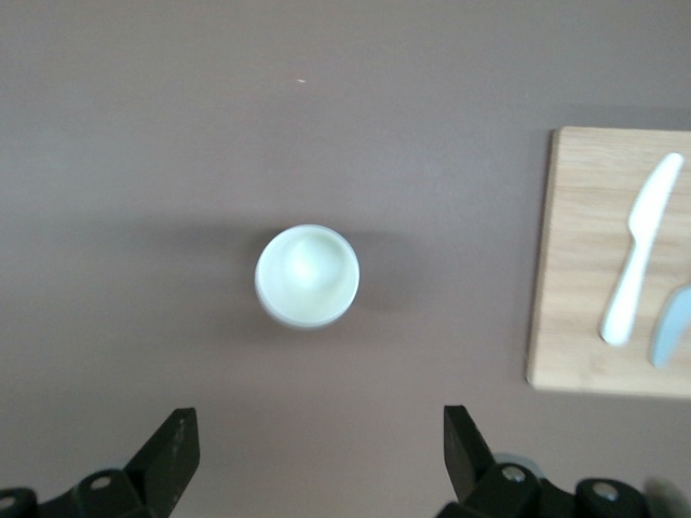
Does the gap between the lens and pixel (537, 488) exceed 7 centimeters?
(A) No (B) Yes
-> B
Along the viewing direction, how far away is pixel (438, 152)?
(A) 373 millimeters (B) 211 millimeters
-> A
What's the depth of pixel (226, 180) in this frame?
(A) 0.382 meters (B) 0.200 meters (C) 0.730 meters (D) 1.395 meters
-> A
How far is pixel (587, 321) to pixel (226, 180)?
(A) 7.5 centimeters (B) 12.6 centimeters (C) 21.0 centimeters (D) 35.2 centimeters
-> D
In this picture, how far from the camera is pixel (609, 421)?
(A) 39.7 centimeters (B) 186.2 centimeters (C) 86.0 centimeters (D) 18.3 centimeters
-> A
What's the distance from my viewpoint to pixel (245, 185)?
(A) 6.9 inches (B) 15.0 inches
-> B
